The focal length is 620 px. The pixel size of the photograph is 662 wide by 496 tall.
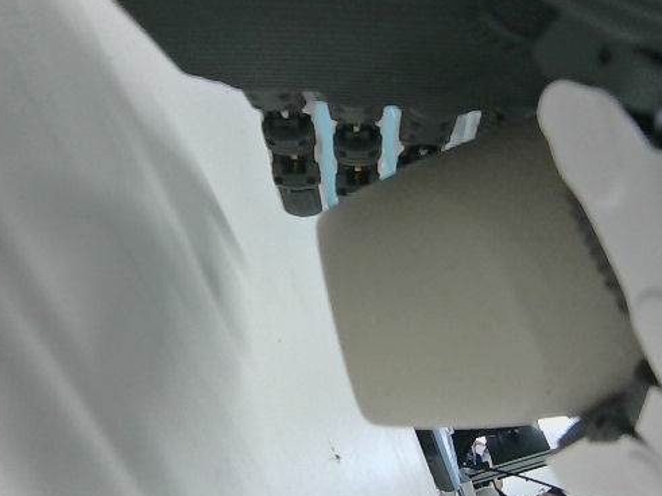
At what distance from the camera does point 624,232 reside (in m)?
0.079

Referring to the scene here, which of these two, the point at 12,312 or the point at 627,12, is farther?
the point at 12,312

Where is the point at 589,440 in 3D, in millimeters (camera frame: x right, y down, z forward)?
(43, 32, 100)

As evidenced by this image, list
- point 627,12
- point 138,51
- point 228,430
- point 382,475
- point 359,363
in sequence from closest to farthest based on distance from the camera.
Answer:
point 627,12 → point 359,363 → point 228,430 → point 138,51 → point 382,475

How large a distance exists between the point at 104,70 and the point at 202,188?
0.221ft

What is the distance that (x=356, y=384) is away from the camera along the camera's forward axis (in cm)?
12.2

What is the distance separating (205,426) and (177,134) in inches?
4.65

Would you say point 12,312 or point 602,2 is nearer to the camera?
point 602,2

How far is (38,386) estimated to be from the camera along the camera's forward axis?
0.123 m

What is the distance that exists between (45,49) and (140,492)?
117 millimetres

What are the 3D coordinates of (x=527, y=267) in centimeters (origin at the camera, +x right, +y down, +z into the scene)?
(3.2, 0.3, 10.1)

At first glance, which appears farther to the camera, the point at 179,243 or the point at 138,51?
the point at 138,51

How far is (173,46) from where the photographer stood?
0.294ft

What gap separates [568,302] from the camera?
0.099 meters

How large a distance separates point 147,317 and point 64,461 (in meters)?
0.057

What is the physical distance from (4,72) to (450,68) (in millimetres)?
111

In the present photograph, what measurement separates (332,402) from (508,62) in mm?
291

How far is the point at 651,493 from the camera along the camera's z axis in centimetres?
9.4

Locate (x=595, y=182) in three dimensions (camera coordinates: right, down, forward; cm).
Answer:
(3.4, -0.8, 8.0)

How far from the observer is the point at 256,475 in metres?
0.214

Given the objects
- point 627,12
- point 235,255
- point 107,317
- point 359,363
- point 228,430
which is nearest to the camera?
point 627,12

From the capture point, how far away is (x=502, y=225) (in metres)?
0.103

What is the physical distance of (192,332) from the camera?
0.201 m
